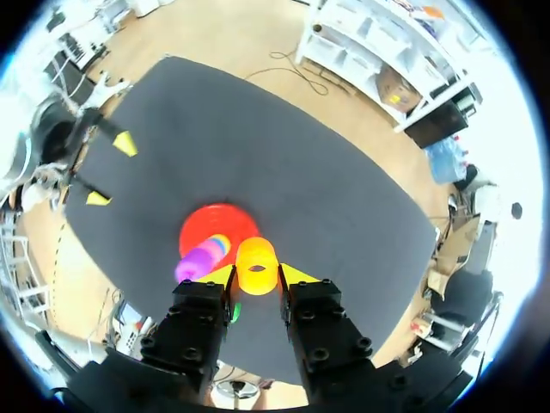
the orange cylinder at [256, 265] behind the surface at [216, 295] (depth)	35 mm
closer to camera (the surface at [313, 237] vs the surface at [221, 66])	The surface at [313, 237]
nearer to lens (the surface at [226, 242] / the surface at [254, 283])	The surface at [254, 283]
